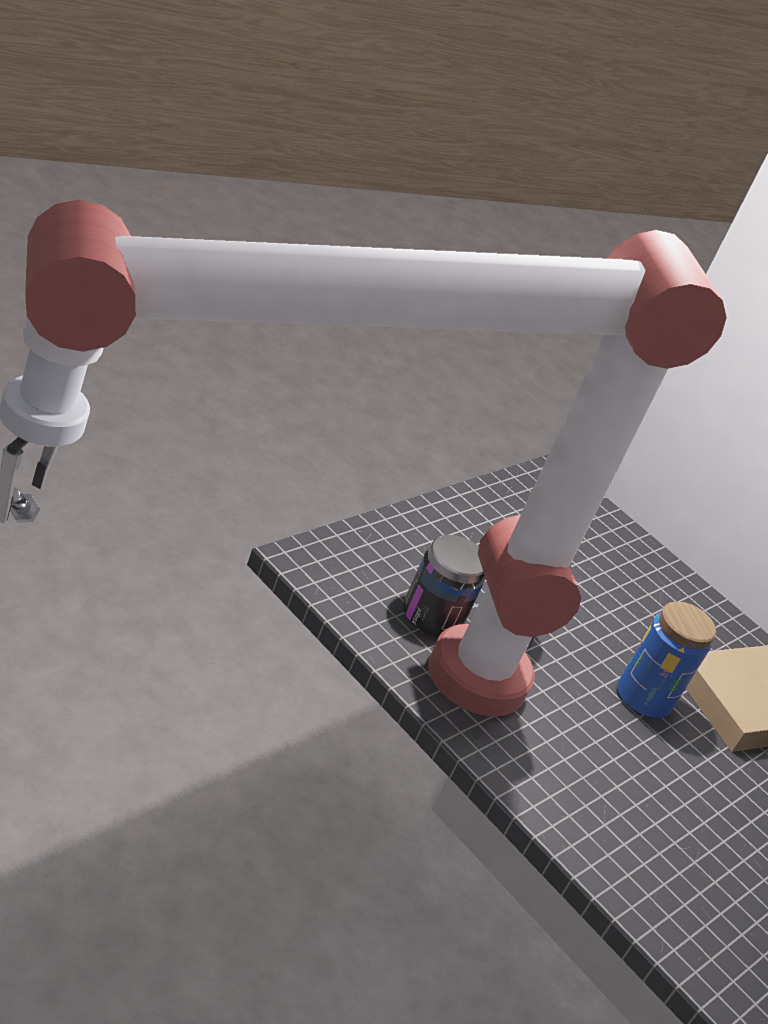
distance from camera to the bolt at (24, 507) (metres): 1.33
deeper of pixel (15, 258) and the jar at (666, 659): pixel (15, 258)
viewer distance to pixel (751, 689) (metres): 1.70
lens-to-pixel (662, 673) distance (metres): 1.60
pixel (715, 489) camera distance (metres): 2.11
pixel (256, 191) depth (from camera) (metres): 4.63
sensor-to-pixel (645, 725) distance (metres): 1.64
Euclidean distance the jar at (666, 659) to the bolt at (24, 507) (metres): 0.73
